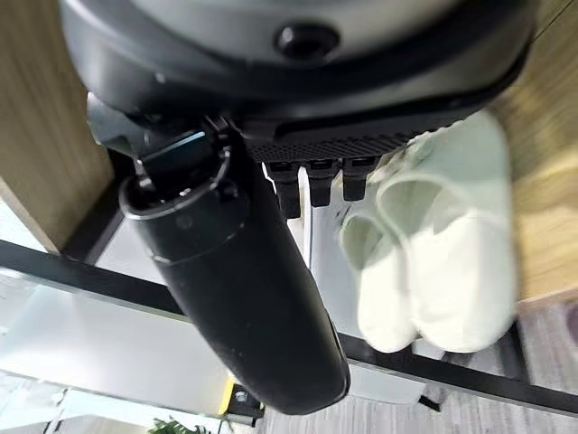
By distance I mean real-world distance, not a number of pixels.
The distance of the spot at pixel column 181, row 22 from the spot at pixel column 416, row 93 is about 4.1cm.
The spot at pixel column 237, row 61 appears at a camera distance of 4.5cm.
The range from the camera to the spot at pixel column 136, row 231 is 5.7cm.
